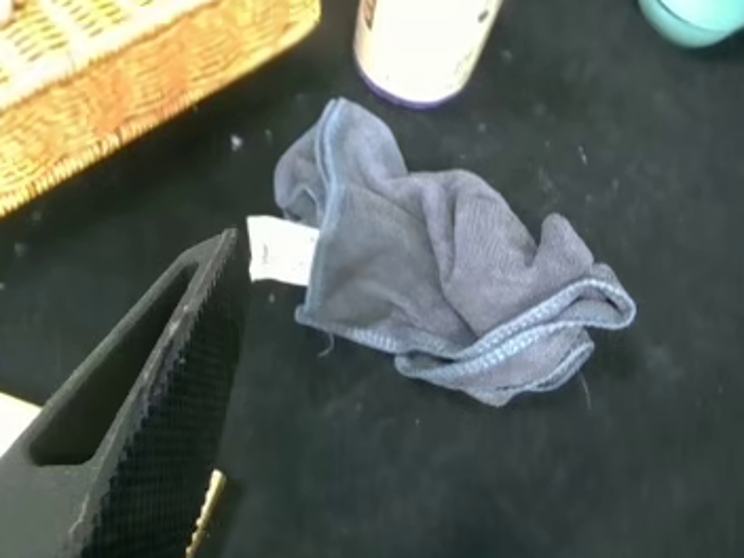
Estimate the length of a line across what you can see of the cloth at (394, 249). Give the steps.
Physical size ≈ 15.5 cm
Edge pixels: (275, 184), (589, 356)
Apparent size = sqrt((589 - 275)^2 + (356 - 184)^2) = 358 px
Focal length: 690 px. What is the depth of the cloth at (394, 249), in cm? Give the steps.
Distance = focal length * physical size / apparent size = 690 * 15.5 / 358 = 29.9 cm
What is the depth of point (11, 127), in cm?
25.1
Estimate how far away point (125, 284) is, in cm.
28.7
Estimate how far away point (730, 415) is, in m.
0.33
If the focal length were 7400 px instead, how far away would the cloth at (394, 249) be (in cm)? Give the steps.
Distance = focal length * physical size / apparent size = 7400 * 15.5 / 358 = 320.4 cm
